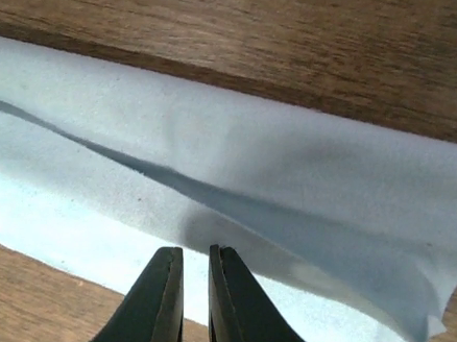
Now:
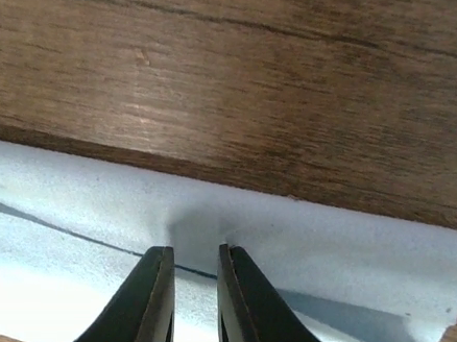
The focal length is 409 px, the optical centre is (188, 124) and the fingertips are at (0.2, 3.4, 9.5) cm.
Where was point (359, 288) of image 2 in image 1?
[378, 213]
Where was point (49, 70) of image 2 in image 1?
out of view
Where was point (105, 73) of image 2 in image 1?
out of view
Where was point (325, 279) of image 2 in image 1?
[342, 202]
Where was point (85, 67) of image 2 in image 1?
out of view
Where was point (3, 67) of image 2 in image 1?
out of view
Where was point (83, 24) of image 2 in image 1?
out of view
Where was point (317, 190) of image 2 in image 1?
[342, 104]
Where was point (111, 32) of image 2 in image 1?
out of view
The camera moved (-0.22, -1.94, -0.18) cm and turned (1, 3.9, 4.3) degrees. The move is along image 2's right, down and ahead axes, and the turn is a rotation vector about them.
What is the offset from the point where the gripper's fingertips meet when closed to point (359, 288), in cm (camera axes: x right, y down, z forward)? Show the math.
Same point in image 1: (378, 213)
Lens distortion: small
Corrected for the turn = (378, 213) rotated by (-1, -3.9, -4.3) degrees = (352, 205)
Parallax in y = 205 - 288 = -83 px
Pixels from centre = 205 - 124 = 81 px
Depth = (focal length * move down - pixels from centre * move ahead) / parallax = (409 * (-1.94) - 81 * (-0.18)) / (-83) = (-793.46 - (-14.58)) / (-83) = -778.88 / (-83) = 9.4 cm
Right of the camera = (x - centre x) * depth / focal length = (359 - 188) * 9.4 / 409 = 3.9 cm
Down from the camera = (y - centre y) * depth / focal length = (288 - 124) * 9.4 / 409 = 3.8 cm
Offset = (right, down, depth) - fingertips = (3.9, 3.8, 9.4) - (0.2, 3.4, 9.5) = (3.7, 0.4, -0.1) cm
Would the fingertips close on that exact spot? maybe
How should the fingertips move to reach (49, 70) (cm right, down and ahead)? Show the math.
Same point in image 1: out of view, so can't triangulate
Estimated depth ~ 9.4 cm
Right of the camera = (x - centre x) * depth / focal length = (49 - 188) * 9.4 / 409 = -3.2 cm
Down from the camera = (y - centre y) * depth / focal length = (70 - 124) * 9.4 / 409 = -1.2 cm
Offset = (right, down, depth) - fingertips = (-3.2, -1.2, 9.4) - (0.2, 3.4, 9.5) = (-3.4, -4.6, -0.1) cm
Would the fingertips close on that exact spot? no
